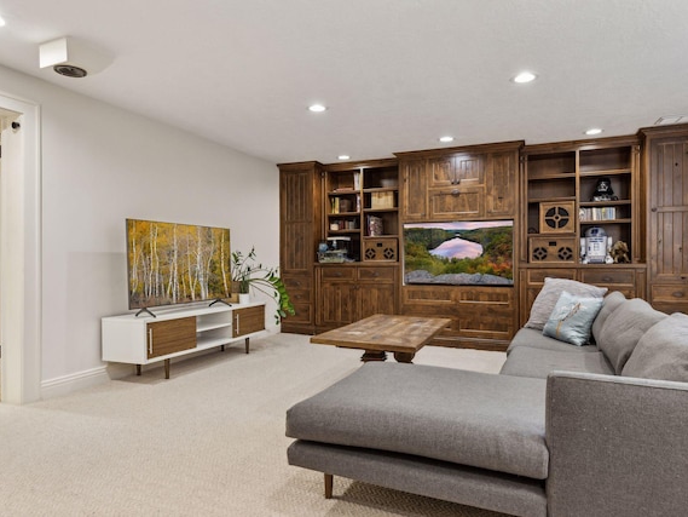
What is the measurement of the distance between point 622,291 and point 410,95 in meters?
3.15

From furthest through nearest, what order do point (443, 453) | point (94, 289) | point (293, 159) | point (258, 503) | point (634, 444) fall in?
point (293, 159)
point (94, 289)
point (258, 503)
point (443, 453)
point (634, 444)

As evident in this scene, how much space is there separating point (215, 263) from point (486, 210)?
3.19 meters

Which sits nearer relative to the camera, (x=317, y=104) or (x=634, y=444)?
(x=634, y=444)

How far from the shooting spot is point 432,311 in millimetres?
5314

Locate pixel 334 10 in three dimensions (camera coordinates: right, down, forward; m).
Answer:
(-0.05, -1.34, 2.32)

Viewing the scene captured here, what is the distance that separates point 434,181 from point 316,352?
2.56 m

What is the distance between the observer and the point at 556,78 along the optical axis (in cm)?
319

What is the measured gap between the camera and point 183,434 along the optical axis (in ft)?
8.55

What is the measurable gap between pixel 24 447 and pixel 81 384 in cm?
115

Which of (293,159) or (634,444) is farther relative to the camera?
(293,159)

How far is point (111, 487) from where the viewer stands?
199 centimetres

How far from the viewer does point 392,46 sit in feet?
8.93

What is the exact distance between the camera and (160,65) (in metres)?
3.01

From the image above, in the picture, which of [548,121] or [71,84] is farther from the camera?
[548,121]

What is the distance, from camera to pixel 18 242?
3161 mm

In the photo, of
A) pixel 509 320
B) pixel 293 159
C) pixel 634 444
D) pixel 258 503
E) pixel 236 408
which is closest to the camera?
pixel 634 444

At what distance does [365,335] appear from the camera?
314 centimetres

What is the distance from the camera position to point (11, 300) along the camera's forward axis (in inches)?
125

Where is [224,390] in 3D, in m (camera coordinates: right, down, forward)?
(-0.97, 1.06, 3.47)

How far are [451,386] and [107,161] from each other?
3453 millimetres

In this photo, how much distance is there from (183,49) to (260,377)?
8.73ft

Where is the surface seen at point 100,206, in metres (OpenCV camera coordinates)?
(-2.09, -0.45, 3.71)
